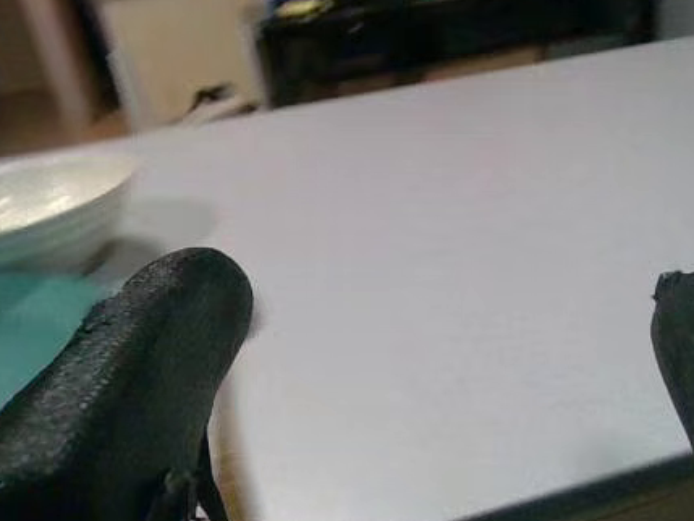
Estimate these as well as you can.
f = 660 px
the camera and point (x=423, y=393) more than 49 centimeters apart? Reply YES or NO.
NO
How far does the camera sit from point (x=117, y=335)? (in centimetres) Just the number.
7.3
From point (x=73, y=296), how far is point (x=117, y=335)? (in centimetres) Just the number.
31.3
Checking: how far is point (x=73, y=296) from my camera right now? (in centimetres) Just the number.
36.1
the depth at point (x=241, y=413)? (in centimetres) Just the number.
29.6
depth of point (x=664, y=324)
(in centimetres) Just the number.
9.7
